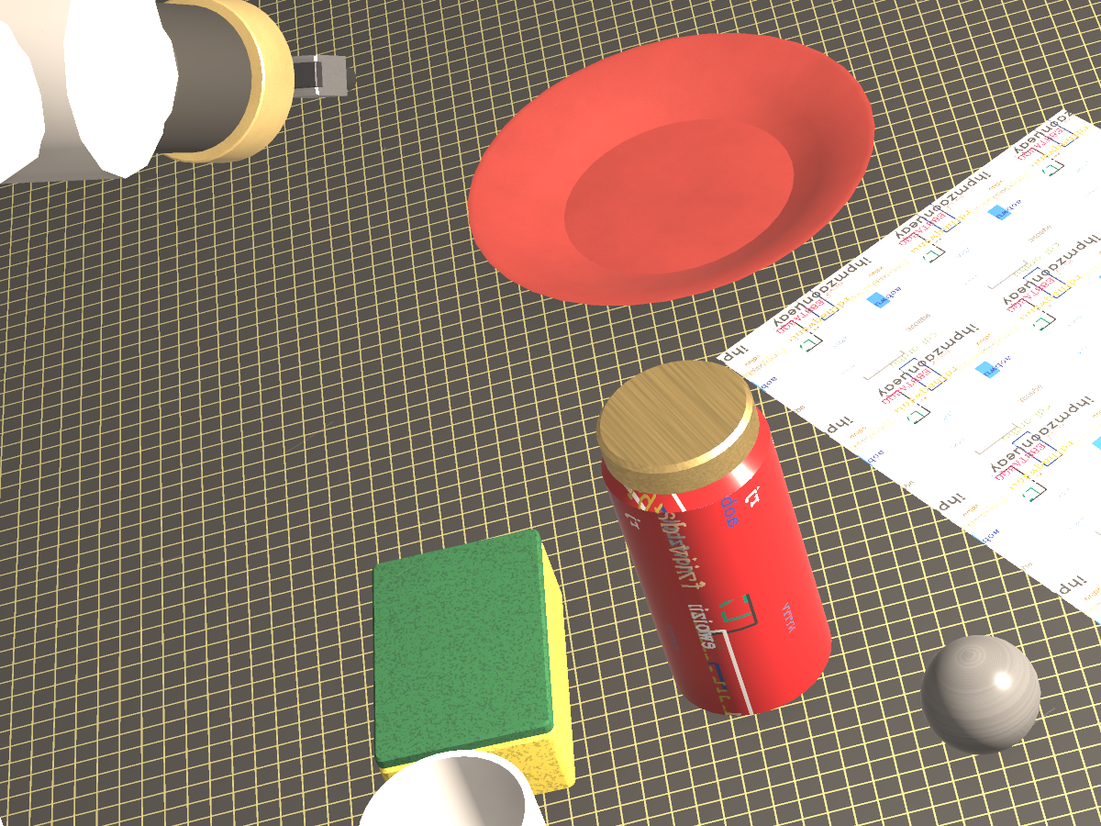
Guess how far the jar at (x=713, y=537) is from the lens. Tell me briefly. 120 cm from the camera.
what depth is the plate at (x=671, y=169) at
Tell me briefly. Close to 153 cm.
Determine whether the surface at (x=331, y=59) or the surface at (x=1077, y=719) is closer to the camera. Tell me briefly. Should be the surface at (x=1077, y=719).
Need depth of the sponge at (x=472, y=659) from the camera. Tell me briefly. It's roughly 128 cm from the lens.
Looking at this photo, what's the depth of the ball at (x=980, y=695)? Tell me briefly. It's about 120 cm away.
